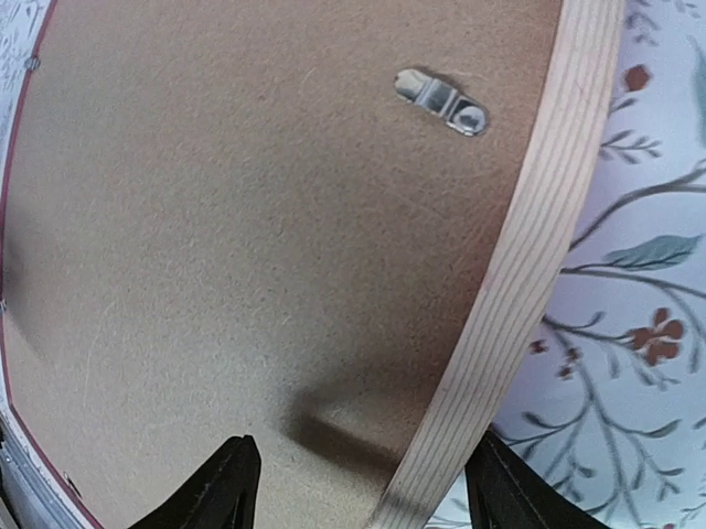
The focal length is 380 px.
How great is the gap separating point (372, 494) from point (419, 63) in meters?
0.123

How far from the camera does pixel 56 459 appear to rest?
192 mm

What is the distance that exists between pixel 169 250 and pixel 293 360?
2.33 inches

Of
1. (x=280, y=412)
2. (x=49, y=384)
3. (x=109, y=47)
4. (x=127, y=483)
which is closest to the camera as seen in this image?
(x=280, y=412)

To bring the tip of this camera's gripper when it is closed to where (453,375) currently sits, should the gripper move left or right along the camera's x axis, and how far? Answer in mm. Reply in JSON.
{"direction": "right", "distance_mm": 23}

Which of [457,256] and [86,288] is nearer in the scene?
[457,256]

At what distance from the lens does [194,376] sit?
121 millimetres

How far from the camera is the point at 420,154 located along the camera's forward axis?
8.8 cm

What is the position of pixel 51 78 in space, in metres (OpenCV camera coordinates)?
(-0.184, -0.111, 0.157)

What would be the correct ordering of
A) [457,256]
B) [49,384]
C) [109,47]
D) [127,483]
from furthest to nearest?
1. [49,384]
2. [127,483]
3. [109,47]
4. [457,256]

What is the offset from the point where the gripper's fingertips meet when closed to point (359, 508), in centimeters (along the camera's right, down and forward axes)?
(0.0, 2.7, 1.0)

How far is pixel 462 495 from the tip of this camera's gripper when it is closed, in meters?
0.037

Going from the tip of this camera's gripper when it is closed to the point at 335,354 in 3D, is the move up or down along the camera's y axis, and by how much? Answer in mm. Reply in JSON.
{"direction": "up", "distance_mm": 27}

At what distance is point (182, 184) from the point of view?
0.381 ft

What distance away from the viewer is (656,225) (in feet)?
0.240

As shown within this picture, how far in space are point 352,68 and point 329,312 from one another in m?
0.066

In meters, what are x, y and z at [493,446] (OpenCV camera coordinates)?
(0.034, 0.045, 0.080)

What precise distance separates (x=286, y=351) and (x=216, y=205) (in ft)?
0.162

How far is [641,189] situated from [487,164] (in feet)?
0.137

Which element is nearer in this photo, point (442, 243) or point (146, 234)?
point (442, 243)

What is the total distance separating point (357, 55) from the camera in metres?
0.091

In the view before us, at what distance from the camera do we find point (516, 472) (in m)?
0.068

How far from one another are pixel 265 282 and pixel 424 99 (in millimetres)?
66

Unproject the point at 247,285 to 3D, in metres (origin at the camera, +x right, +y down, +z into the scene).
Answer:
(-0.032, 0.007, 0.109)

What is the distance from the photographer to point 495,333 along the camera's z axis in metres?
0.082

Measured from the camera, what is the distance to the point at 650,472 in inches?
2.92

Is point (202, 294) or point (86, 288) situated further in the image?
point (86, 288)
